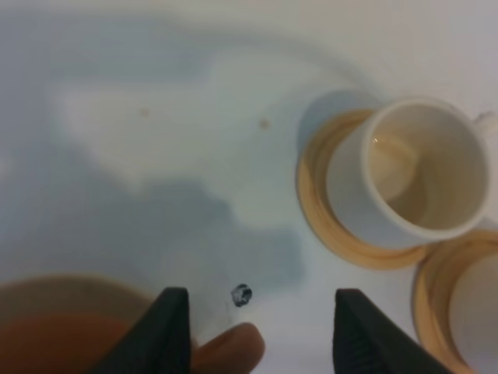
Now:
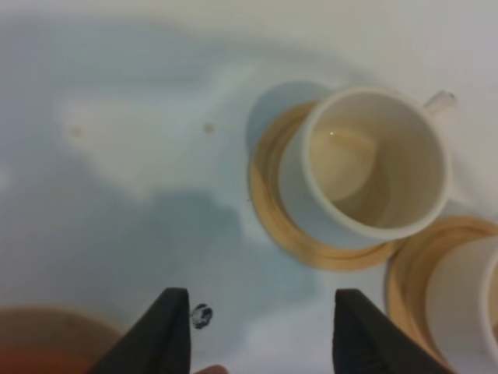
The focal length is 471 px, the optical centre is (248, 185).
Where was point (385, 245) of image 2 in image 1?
[420, 248]
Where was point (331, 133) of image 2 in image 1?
[376, 140]
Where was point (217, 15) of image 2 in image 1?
[281, 20]
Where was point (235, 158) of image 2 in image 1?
[286, 153]
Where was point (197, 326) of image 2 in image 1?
[237, 303]
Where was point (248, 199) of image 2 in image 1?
[295, 193]
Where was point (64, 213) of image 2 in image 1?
[128, 185]
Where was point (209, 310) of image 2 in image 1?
[249, 290]
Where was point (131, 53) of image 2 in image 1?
[201, 45]
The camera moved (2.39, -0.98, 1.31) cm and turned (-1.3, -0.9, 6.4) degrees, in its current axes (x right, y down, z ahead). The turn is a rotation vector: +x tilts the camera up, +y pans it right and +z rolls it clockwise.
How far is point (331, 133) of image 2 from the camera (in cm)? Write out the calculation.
Match in image 1: (376, 140)
Lens distortion: small
Corrected for the turn = (376, 140) rotated by (1.3, 0.9, -6.4) degrees = (378, 114)
Disparity in x = 378 - 331 = 47 px
Pixels from centre = 378 - 248 = 130 px
Depth = (focal length * move right - pixels from centre * move ahead) / disparity = (471 * 2.39 - 130 * 1.31) / 47 = (1125.69 - 170.3) / 47 = 955.39 / 47 = 20.3 cm
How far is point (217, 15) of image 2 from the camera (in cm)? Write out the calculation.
Match in image 1: (281, 20)
Lens distortion: small
Corrected for the turn = (281, 20) rotated by (1.3, 0.9, -6.4) degrees = (269, 5)
Disparity in x = 269 - 217 = 52 px
Pixels from centre = 269 - 248 = 21 px
Depth = (focal length * move right - pixels from centre * move ahead) / disparity = (471 * 2.39 - 21 * 1.31) / 52 = (1125.69 - 27.51) / 52 = 1098.18 / 52 = 21.1 cm
